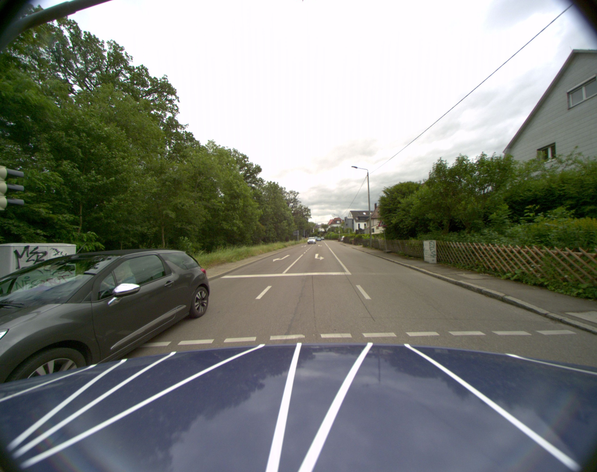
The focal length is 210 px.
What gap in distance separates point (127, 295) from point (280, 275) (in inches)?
264

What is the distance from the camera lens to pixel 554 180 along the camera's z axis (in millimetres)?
8321

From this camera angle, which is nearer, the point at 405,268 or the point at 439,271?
the point at 439,271

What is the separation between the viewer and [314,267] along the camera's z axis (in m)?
11.5

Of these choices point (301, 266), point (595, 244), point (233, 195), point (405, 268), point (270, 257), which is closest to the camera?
point (595, 244)

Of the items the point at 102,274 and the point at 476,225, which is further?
the point at 476,225

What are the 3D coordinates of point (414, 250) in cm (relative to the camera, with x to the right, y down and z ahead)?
(685, 71, 1250)

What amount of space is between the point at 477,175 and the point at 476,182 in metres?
1.03

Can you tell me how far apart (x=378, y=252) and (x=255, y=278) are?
13.0 m

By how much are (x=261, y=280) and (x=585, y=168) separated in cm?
1293

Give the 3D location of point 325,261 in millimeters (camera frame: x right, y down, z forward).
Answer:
(1679, 1524, 13536)

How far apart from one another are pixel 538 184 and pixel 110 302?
14.7 m

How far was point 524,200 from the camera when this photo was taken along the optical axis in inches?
363

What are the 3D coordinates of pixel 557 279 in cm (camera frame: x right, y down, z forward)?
(612, 98, 498)

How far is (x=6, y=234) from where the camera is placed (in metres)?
6.64

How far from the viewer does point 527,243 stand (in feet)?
20.6

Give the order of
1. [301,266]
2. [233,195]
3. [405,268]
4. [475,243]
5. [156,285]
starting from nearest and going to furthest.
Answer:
1. [156,285]
2. [475,243]
3. [405,268]
4. [301,266]
5. [233,195]

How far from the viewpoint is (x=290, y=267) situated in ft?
38.5

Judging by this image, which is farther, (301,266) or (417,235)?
(417,235)

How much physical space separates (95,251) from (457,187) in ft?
52.5

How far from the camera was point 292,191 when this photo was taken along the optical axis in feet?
258

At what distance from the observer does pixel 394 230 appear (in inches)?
611

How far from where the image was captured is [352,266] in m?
11.4
